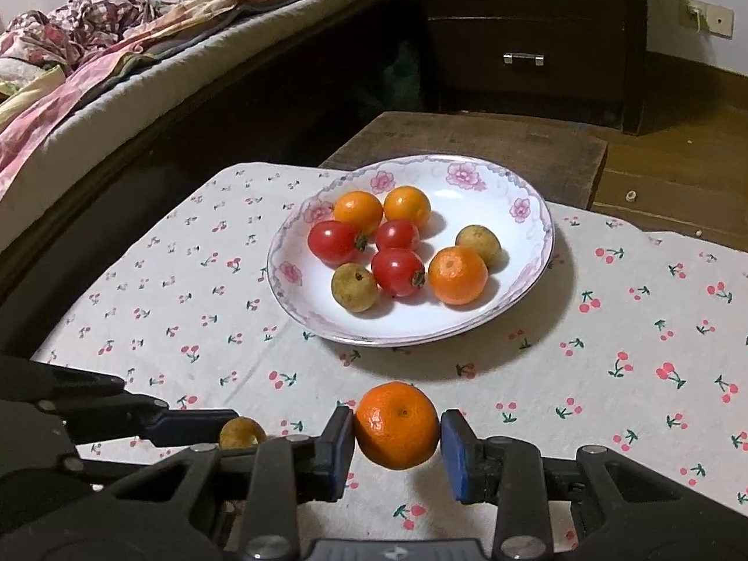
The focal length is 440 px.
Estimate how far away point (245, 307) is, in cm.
30.3
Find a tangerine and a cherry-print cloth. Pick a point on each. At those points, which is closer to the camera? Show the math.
Tangerine: pixel (397, 424), depth ≈ 13.9 cm
Cherry-print cloth: pixel (654, 379), depth ≈ 20.5 cm
Compare the depths: 13.9 < 20.5
Answer: tangerine
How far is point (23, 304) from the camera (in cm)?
31.8
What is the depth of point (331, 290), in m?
0.26
